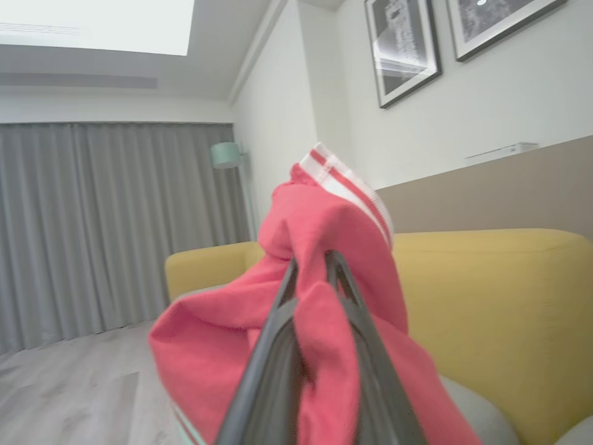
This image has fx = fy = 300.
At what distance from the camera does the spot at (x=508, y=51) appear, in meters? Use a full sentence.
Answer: The camera is separated from the spot at (x=508, y=51) by 1.082 meters.
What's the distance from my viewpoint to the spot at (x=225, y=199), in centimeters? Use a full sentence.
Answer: The range from the camera to the spot at (x=225, y=199) is 359.0 centimeters.
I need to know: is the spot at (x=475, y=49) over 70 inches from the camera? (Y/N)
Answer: N.
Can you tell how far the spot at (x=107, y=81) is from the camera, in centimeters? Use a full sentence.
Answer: Seen from the camera, the spot at (x=107, y=81) lies at a depth of 305.6 centimeters.
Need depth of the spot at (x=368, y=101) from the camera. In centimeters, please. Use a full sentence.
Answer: Measured from the camera, the spot at (x=368, y=101) is 183.6 centimeters away.
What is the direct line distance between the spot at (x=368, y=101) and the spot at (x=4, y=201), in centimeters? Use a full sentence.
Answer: Measured point to point, the spot at (x=368, y=101) and the spot at (x=4, y=201) are 322.6 centimeters apart.
